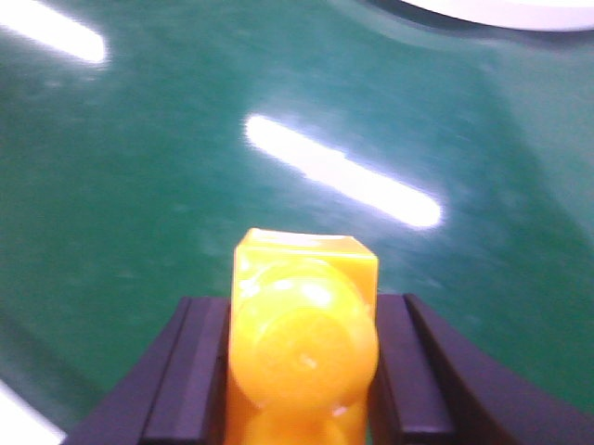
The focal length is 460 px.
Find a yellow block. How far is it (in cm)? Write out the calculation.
Pixel: (302, 344)
Edge pixels: (229, 336), (378, 342)
Size in the image = √((378 − 229)² + (342 − 336)²) = 149 px
Real size ≈ 3.0 cm
Depth = focal length × real size / size in the image = 460 × 3.0 / 149 = 9.3 cm
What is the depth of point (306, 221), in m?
0.374
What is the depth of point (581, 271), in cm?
37.6
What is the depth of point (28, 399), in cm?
28.2
